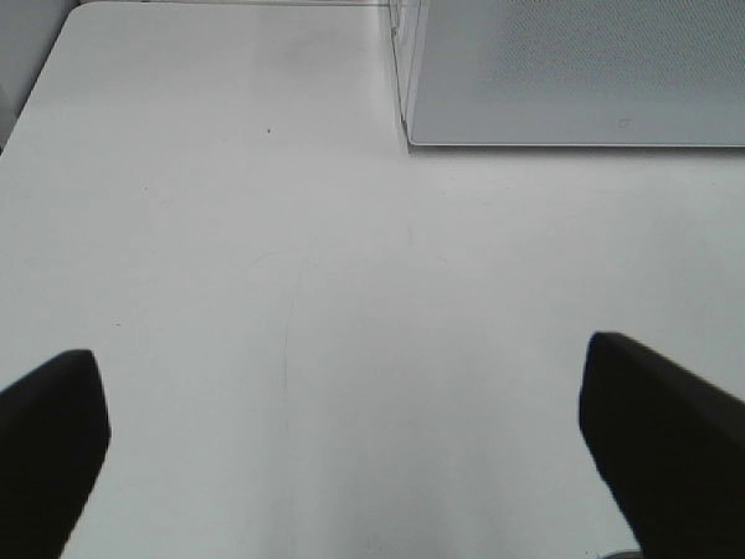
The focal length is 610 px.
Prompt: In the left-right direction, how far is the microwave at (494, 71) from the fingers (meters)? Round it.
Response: Right 0.12 meters.

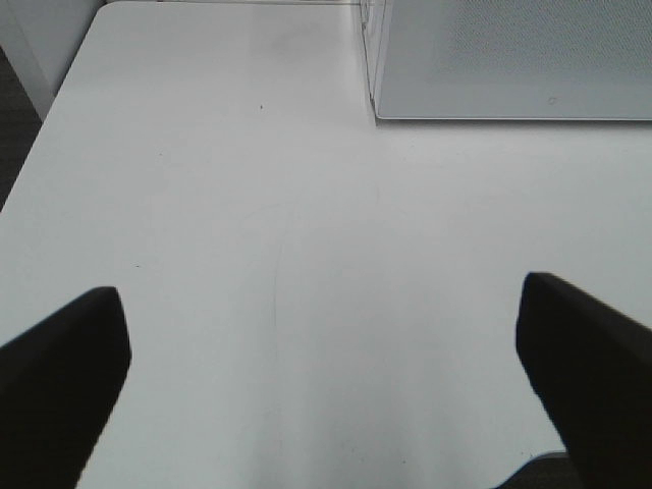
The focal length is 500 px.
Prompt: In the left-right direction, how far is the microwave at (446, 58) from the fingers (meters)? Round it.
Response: Right 0.12 meters.

